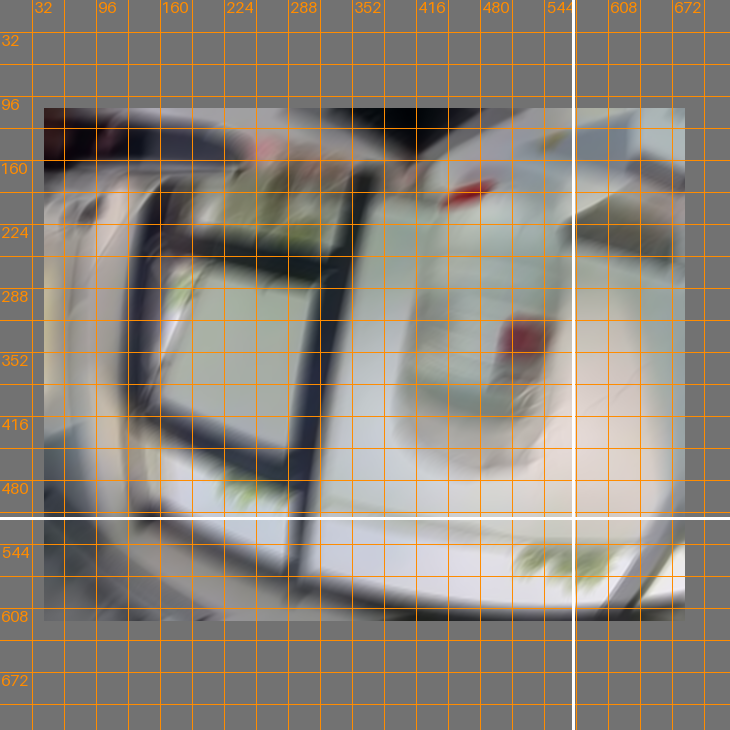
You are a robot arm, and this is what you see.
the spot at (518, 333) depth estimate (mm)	375
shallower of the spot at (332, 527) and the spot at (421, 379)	spot at (421, 379)
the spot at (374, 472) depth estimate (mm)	1159
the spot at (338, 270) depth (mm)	911
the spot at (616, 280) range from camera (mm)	803
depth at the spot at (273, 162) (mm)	1087
